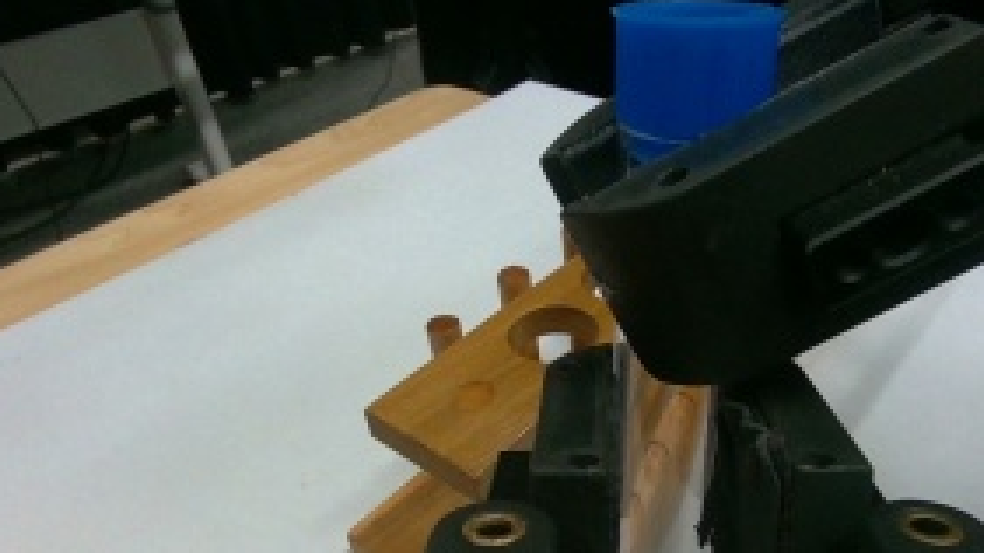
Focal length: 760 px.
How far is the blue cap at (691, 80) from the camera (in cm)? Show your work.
Real span ≈ 1.6 cm
Opposite edges: (618, 80), (775, 80)
Span in the image = 775 - 618 = 157 px
Depth = focal length × real span / span in the image = 760 × 1.6 / 157 = 7.7 cm
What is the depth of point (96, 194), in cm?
173.3
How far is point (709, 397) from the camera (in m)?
0.084
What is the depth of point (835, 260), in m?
0.072
